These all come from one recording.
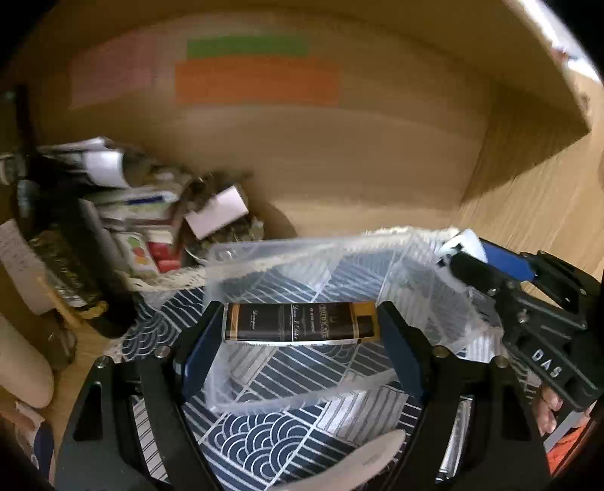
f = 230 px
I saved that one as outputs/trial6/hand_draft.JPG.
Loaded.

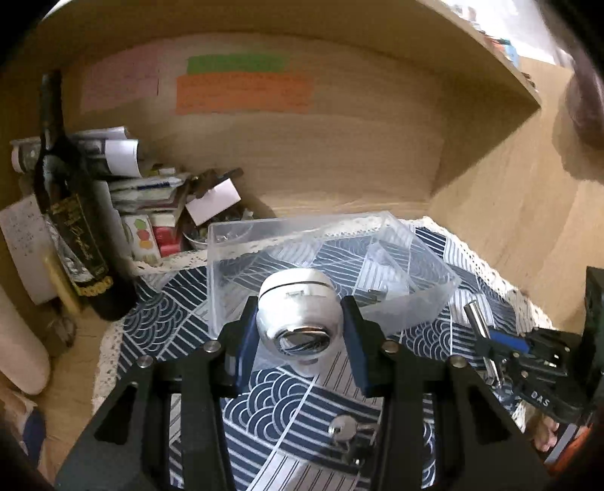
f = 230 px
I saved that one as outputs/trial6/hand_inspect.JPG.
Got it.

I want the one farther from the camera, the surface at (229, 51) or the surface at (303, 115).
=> the surface at (303, 115)
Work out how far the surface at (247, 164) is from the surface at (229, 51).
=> 18.7 centimeters
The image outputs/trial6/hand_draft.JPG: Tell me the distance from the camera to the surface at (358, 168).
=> 33.4 centimeters
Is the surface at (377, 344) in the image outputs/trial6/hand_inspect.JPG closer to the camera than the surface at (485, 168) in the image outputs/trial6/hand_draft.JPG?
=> yes
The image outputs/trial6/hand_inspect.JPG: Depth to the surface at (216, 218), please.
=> 30.9 centimeters
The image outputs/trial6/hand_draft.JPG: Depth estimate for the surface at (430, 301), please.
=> 28.9 centimeters
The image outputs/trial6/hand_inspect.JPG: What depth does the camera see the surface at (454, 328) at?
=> 25.0 centimeters
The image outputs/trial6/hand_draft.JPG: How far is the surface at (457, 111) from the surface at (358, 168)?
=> 21.9 centimeters
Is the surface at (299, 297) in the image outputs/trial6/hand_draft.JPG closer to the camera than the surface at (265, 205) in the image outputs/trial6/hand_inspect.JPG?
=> yes
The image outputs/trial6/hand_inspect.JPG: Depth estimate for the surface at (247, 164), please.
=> 34.7 centimeters
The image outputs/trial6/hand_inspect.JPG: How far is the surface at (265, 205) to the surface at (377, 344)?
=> 34.7 centimeters
